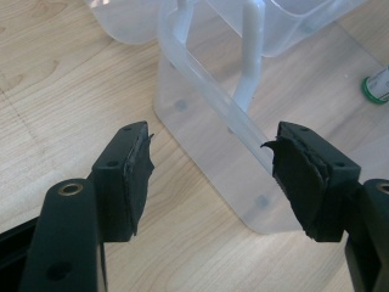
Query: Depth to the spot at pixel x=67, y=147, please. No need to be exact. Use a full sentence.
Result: The distance between the lens and the spot at pixel x=67, y=147 is 9 inches.
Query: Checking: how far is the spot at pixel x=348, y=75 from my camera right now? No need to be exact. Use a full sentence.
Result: Along the camera's viewing axis, the spot at pixel x=348, y=75 is 13 inches out.
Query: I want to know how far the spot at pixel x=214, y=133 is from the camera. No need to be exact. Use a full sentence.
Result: In this image, the depth of the spot at pixel x=214, y=133 is roughly 10 inches.
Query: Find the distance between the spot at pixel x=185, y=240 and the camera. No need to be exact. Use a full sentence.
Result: The camera sees the spot at pixel x=185, y=240 at a depth of 9 inches.
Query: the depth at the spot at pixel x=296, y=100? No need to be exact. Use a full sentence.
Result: The scene depth at the spot at pixel x=296, y=100 is 12 inches.
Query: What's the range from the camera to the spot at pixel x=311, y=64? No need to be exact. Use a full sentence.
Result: Looking through the camera, the spot at pixel x=311, y=64 is about 13 inches away.
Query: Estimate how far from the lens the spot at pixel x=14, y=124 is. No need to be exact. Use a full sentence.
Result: From the lens, the spot at pixel x=14, y=124 is about 9 inches away.
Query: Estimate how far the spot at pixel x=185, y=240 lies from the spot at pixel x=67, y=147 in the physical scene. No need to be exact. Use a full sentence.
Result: distance from the spot at pixel x=67, y=147 to the spot at pixel x=185, y=240 is roughly 5 inches
